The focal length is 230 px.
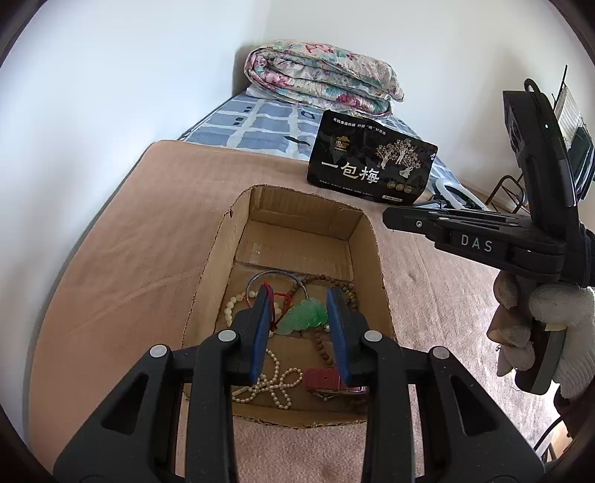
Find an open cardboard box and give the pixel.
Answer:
[366, 238]

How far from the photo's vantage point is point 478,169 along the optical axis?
1558mm

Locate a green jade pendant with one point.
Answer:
(303, 316)

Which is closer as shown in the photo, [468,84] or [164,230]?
[164,230]

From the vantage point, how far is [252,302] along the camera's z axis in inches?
9.48

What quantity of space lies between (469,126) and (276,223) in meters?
1.920

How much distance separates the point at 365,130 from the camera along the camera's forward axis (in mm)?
359

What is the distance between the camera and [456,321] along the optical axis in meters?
0.278

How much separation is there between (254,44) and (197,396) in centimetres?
138.0

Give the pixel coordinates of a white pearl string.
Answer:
(277, 379)

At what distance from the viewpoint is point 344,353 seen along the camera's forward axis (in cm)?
7.3

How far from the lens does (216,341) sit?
0.071 meters

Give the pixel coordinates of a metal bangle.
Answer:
(277,275)

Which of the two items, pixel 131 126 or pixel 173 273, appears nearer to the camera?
pixel 173 273

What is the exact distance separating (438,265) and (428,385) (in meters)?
0.372

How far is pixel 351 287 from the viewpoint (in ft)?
0.922

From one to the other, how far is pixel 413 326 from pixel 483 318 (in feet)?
0.589

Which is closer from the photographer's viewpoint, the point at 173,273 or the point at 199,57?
the point at 173,273

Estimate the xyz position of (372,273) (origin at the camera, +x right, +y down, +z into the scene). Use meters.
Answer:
(0.086, 0.045, 0.253)

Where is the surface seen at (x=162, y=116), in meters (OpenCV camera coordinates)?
(-0.315, -0.274, 0.411)

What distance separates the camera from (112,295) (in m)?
0.198
